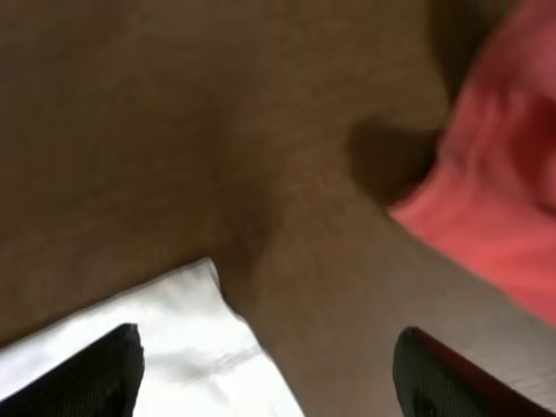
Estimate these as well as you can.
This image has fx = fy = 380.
<question>Give me the depth of the surface at [294, 75].
A) 162 millimeters
B) 335 millimeters</question>
<answer>A) 162 millimeters</answer>
<question>distance from camera to the surface at [50, 331]?
A) 166 millimeters
B) 88 millimeters</question>
<answer>A) 166 millimeters</answer>
<question>In this picture, how far from the camera is the surface at [85, 68]?
A) 295 millimeters
B) 170 millimeters</question>
<answer>B) 170 millimeters</answer>
